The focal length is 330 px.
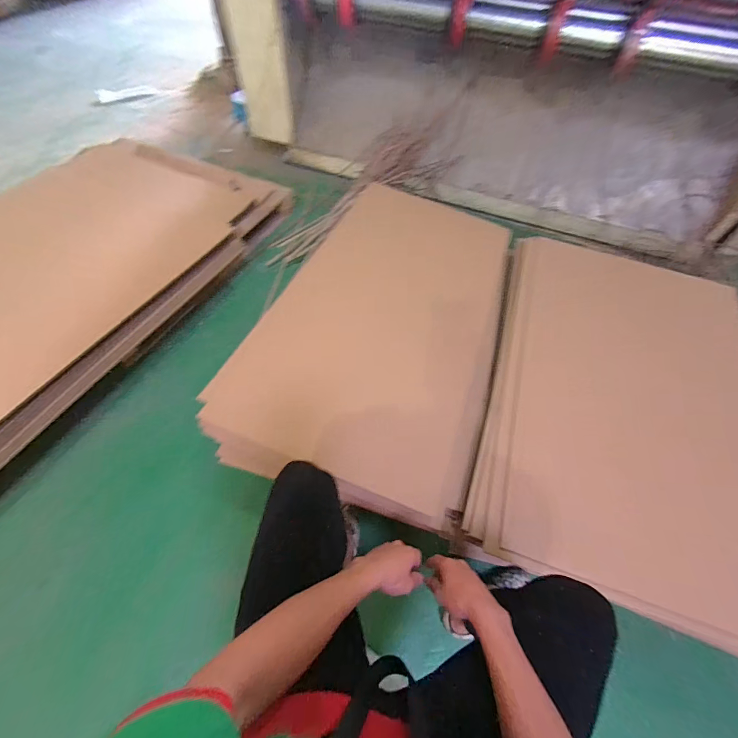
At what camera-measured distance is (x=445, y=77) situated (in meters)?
1.50

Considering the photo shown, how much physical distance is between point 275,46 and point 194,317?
1381 mm

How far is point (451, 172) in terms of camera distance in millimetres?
1750

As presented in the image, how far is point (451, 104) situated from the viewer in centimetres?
155.5

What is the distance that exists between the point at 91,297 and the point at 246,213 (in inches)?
30.55

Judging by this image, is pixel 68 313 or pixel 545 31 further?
pixel 68 313

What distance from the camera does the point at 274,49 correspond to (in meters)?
1.60

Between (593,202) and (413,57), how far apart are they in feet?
3.51

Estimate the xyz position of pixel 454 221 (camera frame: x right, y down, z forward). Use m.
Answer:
(0.386, -0.668, 1.496)

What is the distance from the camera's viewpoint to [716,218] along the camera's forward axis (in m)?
1.50

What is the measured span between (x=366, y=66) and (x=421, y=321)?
4.177ft

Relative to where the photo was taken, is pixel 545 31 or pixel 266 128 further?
pixel 266 128

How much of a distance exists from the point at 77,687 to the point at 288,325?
136.0cm

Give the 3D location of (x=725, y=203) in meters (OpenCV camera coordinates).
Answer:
(1.562, -0.726, 1.449)

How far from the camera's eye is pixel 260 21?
5.050ft

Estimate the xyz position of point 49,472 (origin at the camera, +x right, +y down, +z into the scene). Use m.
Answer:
(-1.070, 0.346, 1.108)

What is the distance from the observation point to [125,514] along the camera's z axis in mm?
1267

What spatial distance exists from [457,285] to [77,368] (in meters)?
1.31

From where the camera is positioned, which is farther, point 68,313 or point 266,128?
point 266,128

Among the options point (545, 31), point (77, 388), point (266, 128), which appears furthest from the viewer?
point (266, 128)

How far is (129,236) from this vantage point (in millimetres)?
1538

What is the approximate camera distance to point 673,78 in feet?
3.89

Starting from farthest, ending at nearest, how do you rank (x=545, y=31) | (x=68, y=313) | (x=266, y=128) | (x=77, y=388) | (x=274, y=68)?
(x=266, y=128), (x=274, y=68), (x=68, y=313), (x=545, y=31), (x=77, y=388)
